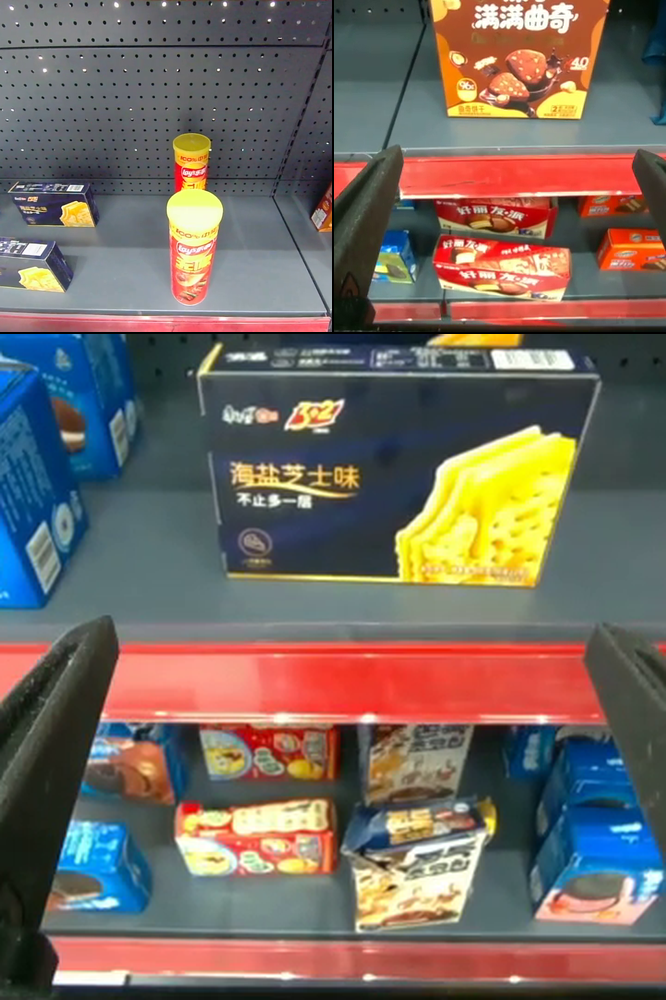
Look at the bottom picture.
Work out how far the cracker box @ (396,468) is from the camera's viewpoint.
1) 0.478 m 2) 0.261 m
Answer: 2) 0.261 m
What's the z-distance of the surface at (156,880) from the camera?
1) 0.392 m 2) 0.257 m 3) 0.169 m 4) 0.596 m
Answer: 4) 0.596 m
Which is closer to where the photo was taken from, the surface at (284,436) or the surface at (159,769)?
1) the surface at (284,436) 2) the surface at (159,769)
Answer: 1) the surface at (284,436)
Depth estimate for the surface at (592,440), please.
1) 0.704 m 2) 0.249 m 3) 1.185 m 4) 0.419 m
Answer: 4) 0.419 m
Which one is closer to the lens, the surface at (370,943) or the surface at (274,390), in this image?
1) the surface at (370,943) 2) the surface at (274,390)
Answer: 2) the surface at (274,390)
Can you estimate how far the surface at (592,440) is from the cracker box @ (396,468)?
1) 0.317 m 2) 0.227 m 3) 0.162 m
Answer: 2) 0.227 m
I'd like the distance from the camera to the surface at (358,788).
1) 0.661 m 2) 0.310 m 3) 1.410 m
Answer: 1) 0.661 m
What is the true 3D distance from the surface at (156,880) to the surface at (370,943)?
1) 0.219 m 2) 0.155 m
Answer: 1) 0.219 m
